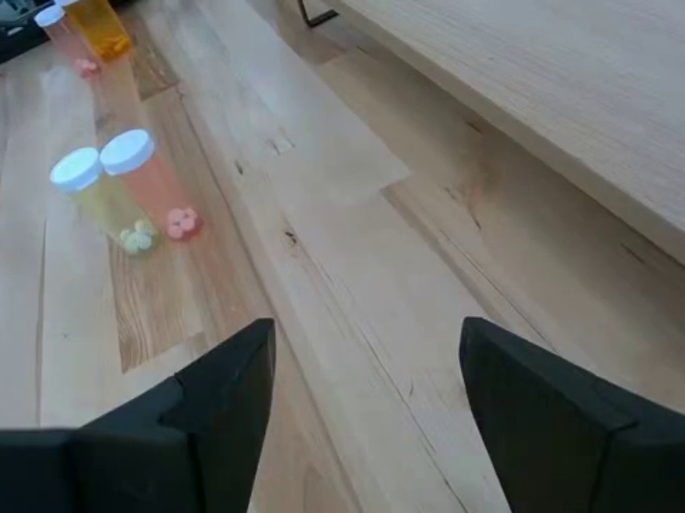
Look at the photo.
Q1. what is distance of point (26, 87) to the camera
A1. approx. 0.492 m

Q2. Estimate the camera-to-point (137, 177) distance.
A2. approx. 0.225 m

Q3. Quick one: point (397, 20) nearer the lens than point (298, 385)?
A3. no

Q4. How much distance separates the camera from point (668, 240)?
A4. approx. 0.146 m

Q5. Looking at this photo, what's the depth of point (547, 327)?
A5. approx. 0.180 m

